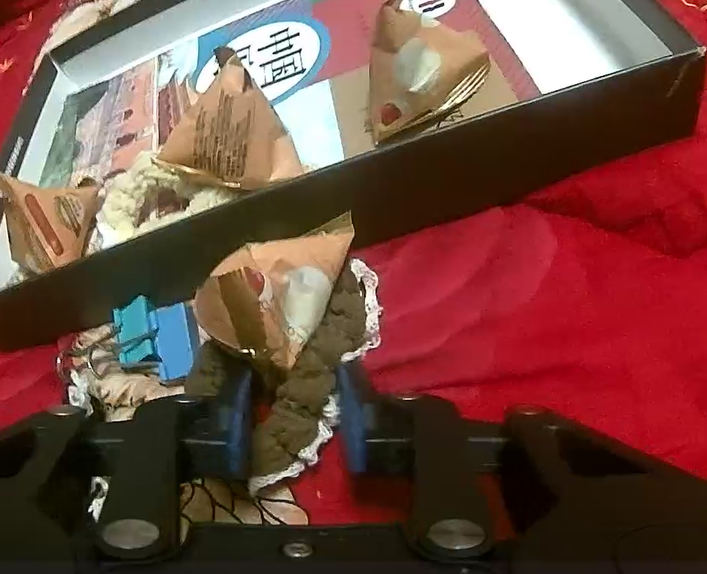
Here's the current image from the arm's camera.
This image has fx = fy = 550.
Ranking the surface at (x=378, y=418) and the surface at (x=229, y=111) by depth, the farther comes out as the surface at (x=229, y=111).
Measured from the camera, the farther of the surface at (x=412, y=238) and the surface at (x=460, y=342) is the surface at (x=412, y=238).
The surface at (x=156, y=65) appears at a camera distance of 307 millimeters.
